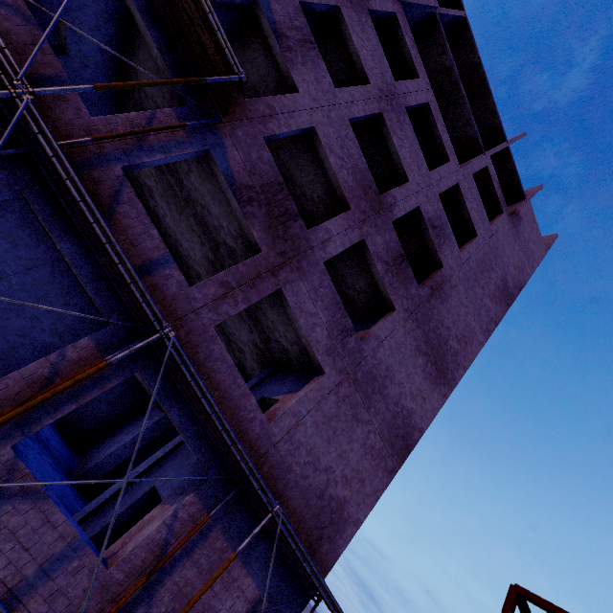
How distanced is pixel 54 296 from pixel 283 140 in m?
10.8

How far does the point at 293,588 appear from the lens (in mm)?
7797

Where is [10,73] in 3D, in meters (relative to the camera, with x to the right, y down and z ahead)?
(-4.23, -3.33, 4.37)

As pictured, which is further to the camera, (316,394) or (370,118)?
(370,118)

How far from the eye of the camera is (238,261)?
10586 mm

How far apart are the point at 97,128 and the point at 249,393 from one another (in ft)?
22.1

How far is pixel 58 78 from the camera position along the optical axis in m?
6.17

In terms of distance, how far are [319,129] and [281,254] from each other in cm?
475

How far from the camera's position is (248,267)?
26.6 feet

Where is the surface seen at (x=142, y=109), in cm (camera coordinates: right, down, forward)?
(-551, -660, 1028)

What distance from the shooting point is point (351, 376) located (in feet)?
31.9

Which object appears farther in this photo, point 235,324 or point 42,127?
point 235,324

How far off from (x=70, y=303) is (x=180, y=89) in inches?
372

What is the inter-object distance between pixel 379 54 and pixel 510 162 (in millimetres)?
13011

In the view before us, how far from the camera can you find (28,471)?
5262 mm

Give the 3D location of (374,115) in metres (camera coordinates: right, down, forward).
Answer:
(2.74, -7.66, 12.28)

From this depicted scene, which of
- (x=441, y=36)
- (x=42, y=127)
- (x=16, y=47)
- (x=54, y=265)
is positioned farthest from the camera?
(x=441, y=36)

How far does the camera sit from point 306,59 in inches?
402

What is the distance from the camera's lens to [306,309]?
356 inches

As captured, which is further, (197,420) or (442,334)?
(442,334)

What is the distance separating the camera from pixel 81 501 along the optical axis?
1094cm

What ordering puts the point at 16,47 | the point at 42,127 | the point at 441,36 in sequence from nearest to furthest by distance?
the point at 42,127 < the point at 16,47 < the point at 441,36

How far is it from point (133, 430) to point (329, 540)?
33.8 ft
